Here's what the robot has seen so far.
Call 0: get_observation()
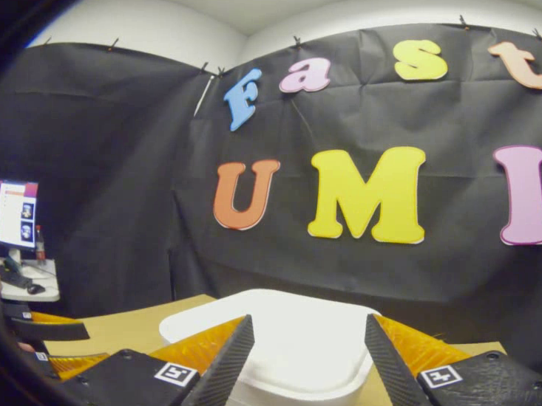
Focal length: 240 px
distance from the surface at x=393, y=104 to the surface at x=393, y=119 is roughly 6.8 cm
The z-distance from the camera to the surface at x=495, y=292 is 33.6 cm.
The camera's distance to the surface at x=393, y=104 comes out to 59.8 cm.
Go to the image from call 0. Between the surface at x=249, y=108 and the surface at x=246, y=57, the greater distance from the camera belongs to the surface at x=246, y=57.
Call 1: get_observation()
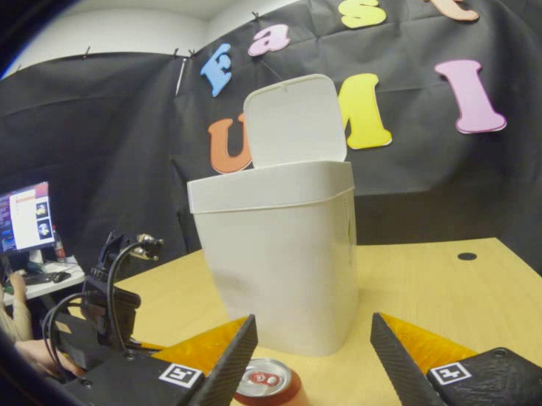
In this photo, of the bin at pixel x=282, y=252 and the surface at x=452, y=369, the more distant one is the bin at pixel x=282, y=252.
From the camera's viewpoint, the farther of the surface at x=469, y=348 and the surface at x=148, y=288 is the surface at x=148, y=288.
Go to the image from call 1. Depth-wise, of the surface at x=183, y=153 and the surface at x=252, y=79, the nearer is the surface at x=252, y=79.
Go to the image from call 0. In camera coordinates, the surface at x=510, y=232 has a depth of 32.9 cm.
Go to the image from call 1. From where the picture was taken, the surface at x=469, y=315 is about 23.6 cm away.
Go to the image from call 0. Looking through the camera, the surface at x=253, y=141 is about 93.0 cm away.
